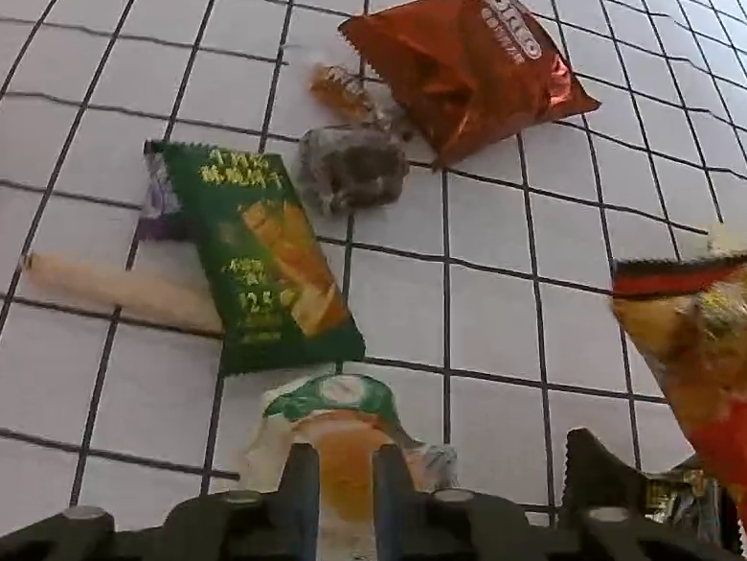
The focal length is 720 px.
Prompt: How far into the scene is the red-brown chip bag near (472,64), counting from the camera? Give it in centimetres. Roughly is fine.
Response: 28 centimetres

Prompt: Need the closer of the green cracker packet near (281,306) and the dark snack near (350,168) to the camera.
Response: the green cracker packet

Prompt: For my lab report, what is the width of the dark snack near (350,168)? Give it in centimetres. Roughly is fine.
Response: 4 centimetres

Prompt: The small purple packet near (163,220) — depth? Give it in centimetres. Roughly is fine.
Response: 25 centimetres

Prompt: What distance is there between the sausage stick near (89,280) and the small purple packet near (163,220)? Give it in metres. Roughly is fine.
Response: 0.03 metres

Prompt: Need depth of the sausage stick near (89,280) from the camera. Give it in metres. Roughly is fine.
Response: 0.23 metres

